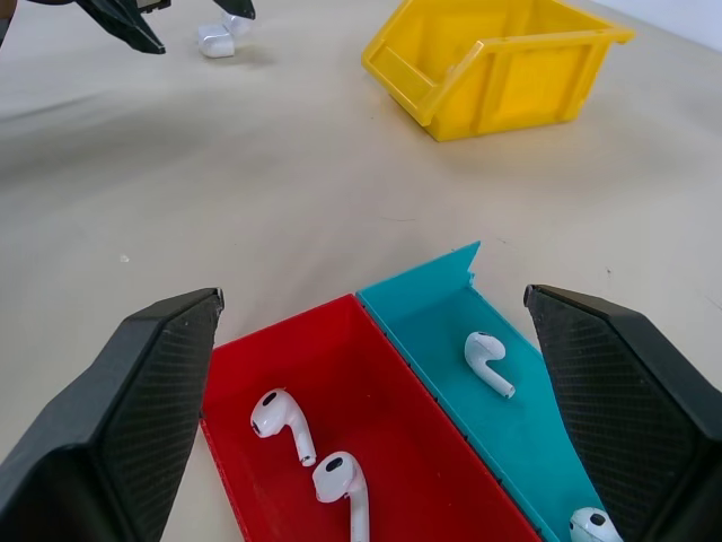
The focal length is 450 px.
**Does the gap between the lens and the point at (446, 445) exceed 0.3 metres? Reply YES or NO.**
NO.

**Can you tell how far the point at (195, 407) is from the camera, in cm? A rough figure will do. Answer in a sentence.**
The point at (195, 407) lies at roughly 8 centimetres from the camera.

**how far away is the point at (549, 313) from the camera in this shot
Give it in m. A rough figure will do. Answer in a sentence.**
The camera sees the point at (549, 313) at a depth of 0.09 metres.

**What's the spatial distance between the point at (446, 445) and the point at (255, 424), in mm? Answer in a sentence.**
The distance from the point at (446, 445) to the point at (255, 424) is 78 millimetres.

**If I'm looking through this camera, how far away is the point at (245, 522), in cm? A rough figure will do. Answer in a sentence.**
Seen from the camera, the point at (245, 522) lies at a depth of 16 centimetres.

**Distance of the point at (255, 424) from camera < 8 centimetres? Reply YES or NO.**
NO.

